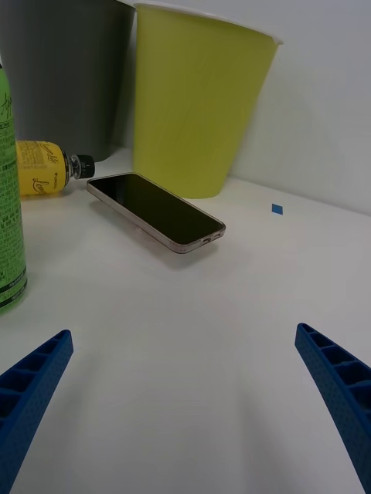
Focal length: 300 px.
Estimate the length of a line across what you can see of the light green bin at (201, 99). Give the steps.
Actual size ≈ 17.4 cm
Edges: (135, 87), (248, 123)
Apparent size = sqrt((248 - 135)^2 + (123 - 87)^2) = 119 px
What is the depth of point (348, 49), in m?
0.47
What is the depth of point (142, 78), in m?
0.41
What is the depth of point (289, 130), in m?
0.55
